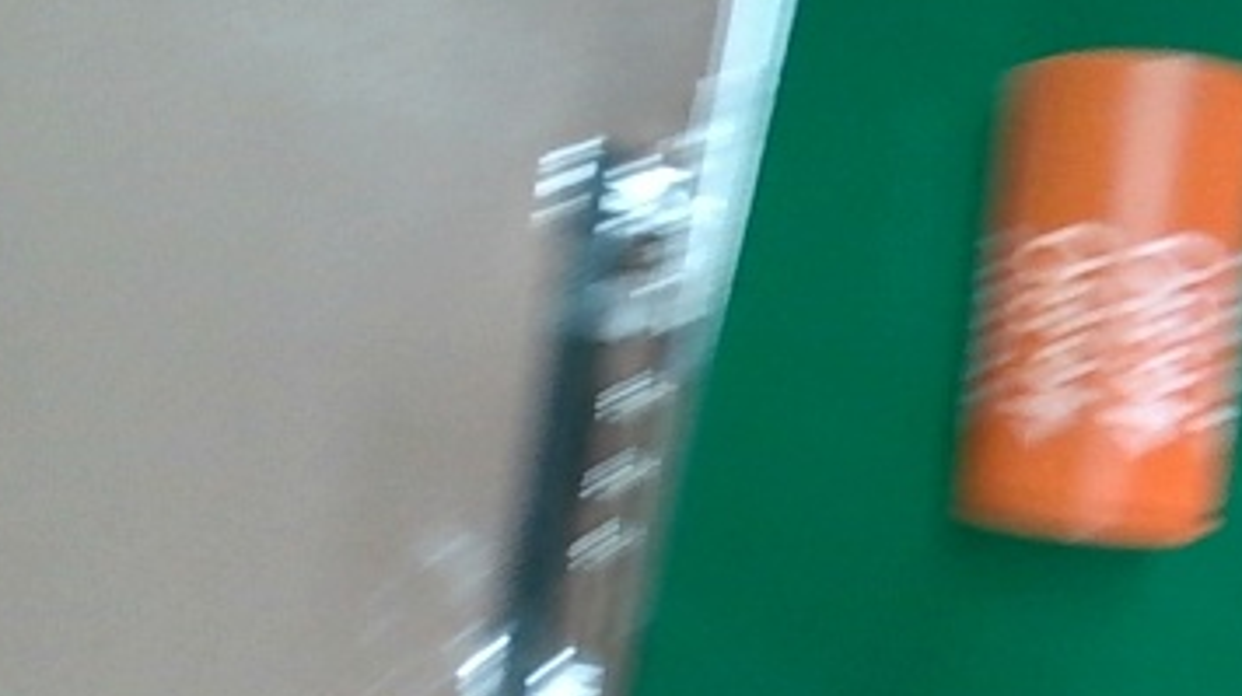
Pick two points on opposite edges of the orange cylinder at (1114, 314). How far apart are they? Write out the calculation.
True span ≈ 8.8 cm
Endpoints: (1083, 539), (1152, 54)
Apparent span = √((1152 - 1083)² + (539 - 54)²) = 490 px
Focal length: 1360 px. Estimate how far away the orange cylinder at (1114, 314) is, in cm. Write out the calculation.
Depth = focal length · true span / apparent span = 1360 · 8.8 / 490 = 24.4 cm
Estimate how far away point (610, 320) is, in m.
0.268
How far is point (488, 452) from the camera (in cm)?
31.2
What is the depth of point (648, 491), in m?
0.255
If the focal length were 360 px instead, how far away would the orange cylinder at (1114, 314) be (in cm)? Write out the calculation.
Depth = focal length · true span / apparent span = 360 · 8.8 / 490 = 6.5 cm
